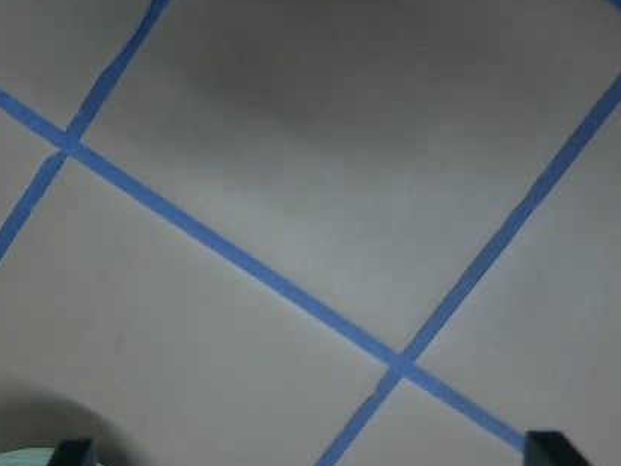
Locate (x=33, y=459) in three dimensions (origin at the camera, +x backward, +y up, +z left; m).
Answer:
(-0.394, -0.129, 0.158)

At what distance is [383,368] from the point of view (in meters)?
0.409

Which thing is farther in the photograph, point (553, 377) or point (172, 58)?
point (553, 377)

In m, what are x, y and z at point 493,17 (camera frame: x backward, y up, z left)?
(-0.369, 0.113, -0.096)

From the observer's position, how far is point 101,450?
414 mm

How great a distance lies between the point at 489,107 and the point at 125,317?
0.233m

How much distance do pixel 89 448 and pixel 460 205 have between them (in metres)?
0.285

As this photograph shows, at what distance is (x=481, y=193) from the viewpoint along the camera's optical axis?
0.388 m

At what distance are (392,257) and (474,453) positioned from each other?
0.128 m

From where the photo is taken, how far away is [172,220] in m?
0.383

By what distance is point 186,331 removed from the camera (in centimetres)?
39.9

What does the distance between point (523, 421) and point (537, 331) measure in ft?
0.182

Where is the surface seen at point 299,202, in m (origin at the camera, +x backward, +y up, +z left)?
(-0.385, 0.017, 0.006)

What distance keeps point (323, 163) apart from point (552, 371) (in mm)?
177

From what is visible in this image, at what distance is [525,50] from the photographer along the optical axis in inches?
14.71

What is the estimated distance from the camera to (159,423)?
412 millimetres

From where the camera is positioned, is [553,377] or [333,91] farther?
[553,377]

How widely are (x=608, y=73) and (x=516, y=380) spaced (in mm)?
177

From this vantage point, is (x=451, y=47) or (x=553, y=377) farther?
(x=553, y=377)

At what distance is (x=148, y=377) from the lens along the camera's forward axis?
0.406m

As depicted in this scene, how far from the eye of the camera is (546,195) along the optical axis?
38.9 cm
